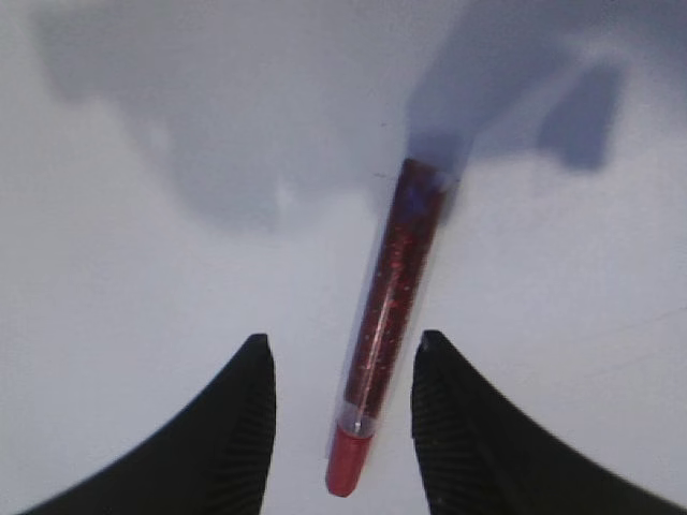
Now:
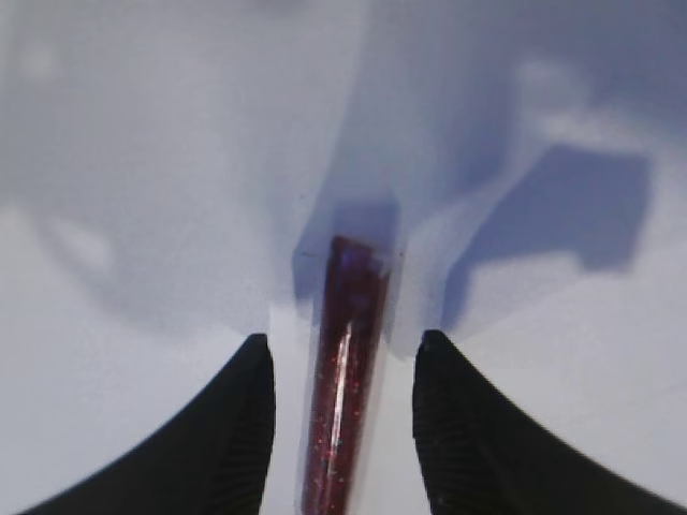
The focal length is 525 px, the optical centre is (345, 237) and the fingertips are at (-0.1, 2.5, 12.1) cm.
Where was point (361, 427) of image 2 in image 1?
[399, 346]
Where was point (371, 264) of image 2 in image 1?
[434, 181]
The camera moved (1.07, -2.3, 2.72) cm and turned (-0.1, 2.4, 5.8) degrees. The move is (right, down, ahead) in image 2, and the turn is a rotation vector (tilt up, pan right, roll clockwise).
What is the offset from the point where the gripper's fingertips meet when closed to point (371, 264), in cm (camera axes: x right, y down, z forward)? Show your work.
In image 1: (434, 181)
Lens distortion: small
Without the rotation = (434, 181) rotated by (0.1, -2.4, -5.8) degrees = (405, 173)
Shift in y = 173 - 264 = -91 px
Pixels from centre = 173 - 237 = -64 px
Depth = (focal length * move down - pixels from centre * move ahead) / shift = (525 * (-2.3) - (-64) * 2.72) / (-91) = (-1207.5 - (-174.08)) / (-91) = -1033.42 / (-91) = 11.4 cm
Right of the camera = (x - centre x) * depth / focal length = (371 - 345) * 11.4 / 525 = 0.6 cm
Down from the camera = (y - centre y) * depth / focal length = (264 - 237) * 11.4 / 525 = 0.6 cm
Offset = (right, down, depth) - fingertips = (0.6, 0.6, 11.4) - (-0.1, 2.5, 12.1) = (0.7, -1.9, -0.7) cm
Between the fingers? no
